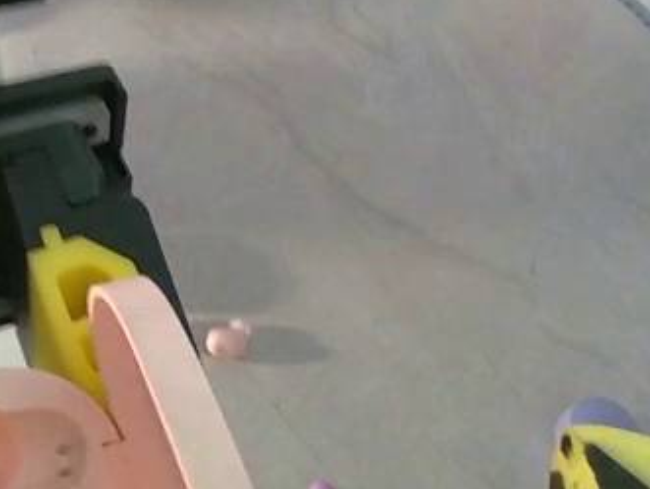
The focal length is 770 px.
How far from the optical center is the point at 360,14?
2.018 feet

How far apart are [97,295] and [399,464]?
0.33 m

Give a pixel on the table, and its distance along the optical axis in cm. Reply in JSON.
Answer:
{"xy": [527, 158], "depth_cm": 56.8}

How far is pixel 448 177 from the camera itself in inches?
21.29

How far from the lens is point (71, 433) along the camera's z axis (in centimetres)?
13.0

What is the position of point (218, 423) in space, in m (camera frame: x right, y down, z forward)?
(-0.014, 0.023, 0.103)

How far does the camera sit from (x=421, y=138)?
55.5 centimetres

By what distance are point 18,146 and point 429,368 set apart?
13.56 inches

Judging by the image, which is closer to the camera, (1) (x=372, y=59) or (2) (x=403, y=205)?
(2) (x=403, y=205)

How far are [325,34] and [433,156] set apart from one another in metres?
0.13

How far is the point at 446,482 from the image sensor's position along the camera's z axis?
42.5 cm

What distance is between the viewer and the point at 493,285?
50.1cm

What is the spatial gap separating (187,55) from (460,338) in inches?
10.69

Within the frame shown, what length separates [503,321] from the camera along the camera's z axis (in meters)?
0.49

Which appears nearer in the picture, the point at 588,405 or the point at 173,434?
the point at 173,434

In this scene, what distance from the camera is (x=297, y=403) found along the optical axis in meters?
0.43

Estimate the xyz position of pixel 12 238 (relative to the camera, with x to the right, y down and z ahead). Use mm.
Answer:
(-64, -1, 151)

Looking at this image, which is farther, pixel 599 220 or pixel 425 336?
pixel 599 220
